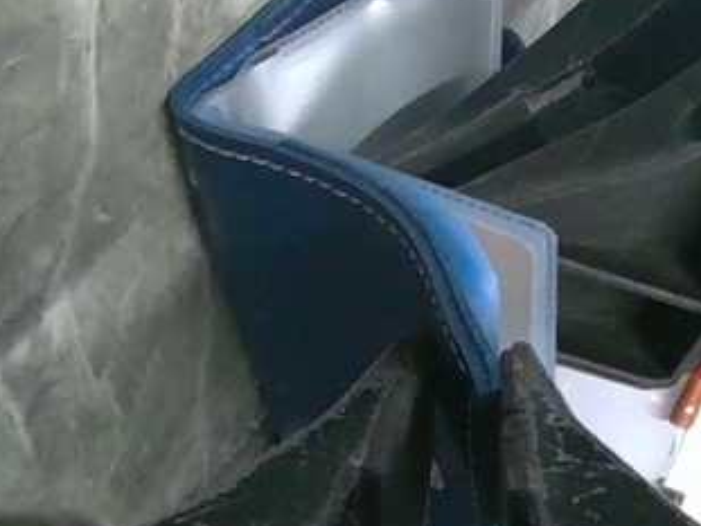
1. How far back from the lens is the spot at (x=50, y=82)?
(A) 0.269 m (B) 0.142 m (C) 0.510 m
B
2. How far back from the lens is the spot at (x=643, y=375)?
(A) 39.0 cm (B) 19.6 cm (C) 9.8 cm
B
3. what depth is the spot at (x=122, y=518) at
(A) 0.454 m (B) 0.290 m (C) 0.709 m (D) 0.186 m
D
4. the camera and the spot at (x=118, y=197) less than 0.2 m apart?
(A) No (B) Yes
B
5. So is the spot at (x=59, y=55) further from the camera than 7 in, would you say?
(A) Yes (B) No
B
